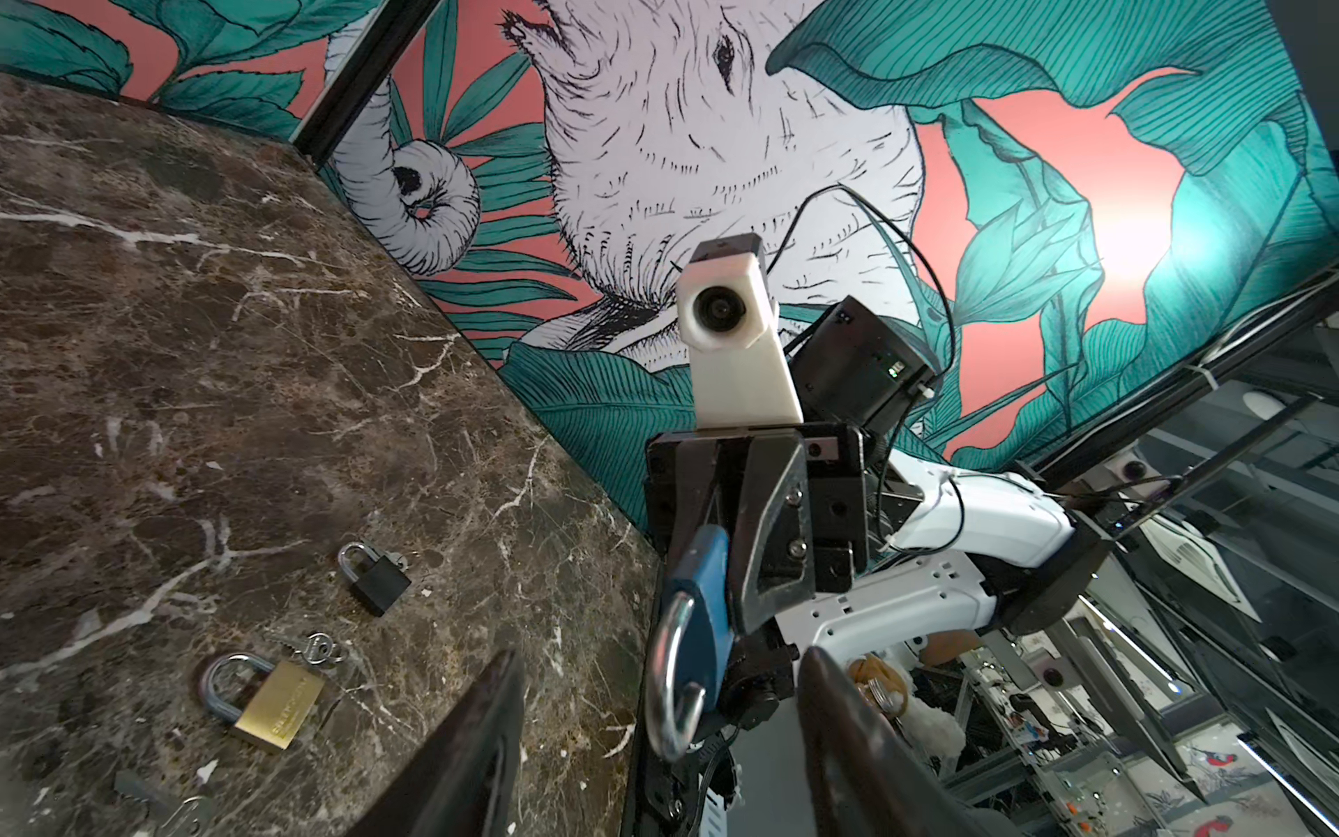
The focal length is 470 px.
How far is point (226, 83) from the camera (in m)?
0.520
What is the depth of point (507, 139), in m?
0.646
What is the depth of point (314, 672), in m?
0.275
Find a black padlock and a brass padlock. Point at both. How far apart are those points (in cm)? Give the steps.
Black padlock: pixel (383, 582), depth ≈ 33.0 cm
Brass padlock: pixel (281, 704), depth ≈ 24.6 cm
Gap across the image ≈ 3.1 cm
Depth gap = 33.0 - 24.6 = 8.4 cm
Total distance = √(gap across the image² + depth gap²) = √(3.1² + 8.4²) = 9.0 cm
